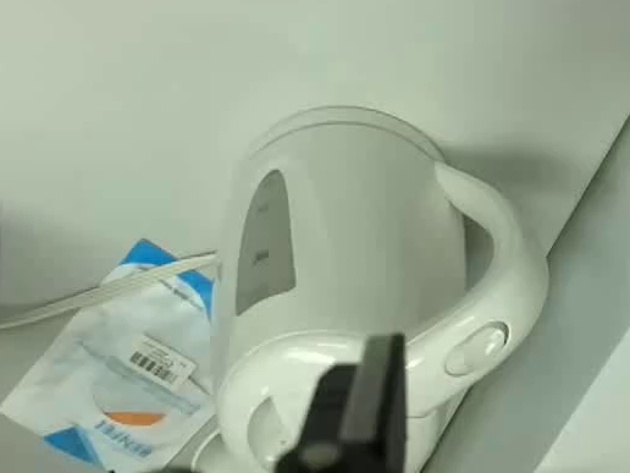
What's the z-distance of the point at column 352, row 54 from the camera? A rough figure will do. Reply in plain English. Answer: The photo places the point at column 352, row 54 at a depth of 590 mm.
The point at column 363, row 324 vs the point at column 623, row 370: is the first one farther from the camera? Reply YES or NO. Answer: NO.
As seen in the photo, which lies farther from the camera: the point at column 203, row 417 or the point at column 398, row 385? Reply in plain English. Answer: Depth comparison of the point at column 203, row 417 and the point at column 398, row 385: the farther is the point at column 203, row 417.
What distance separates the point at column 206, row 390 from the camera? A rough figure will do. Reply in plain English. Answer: The point at column 206, row 390 lies at roughly 718 mm from the camera.
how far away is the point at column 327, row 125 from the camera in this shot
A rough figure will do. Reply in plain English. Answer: From where the picture was taken, the point at column 327, row 125 is about 605 mm away.
